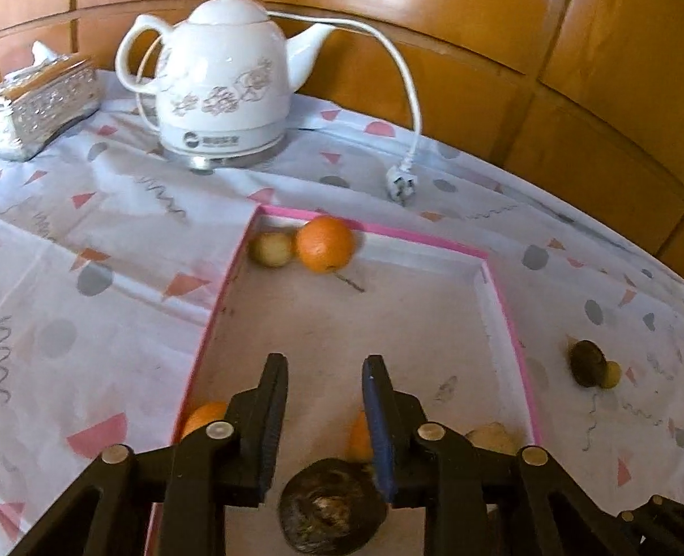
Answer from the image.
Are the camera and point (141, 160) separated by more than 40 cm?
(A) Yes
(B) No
(B)
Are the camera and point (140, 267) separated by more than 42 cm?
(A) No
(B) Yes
(A)
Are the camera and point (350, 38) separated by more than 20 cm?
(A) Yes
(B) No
(A)
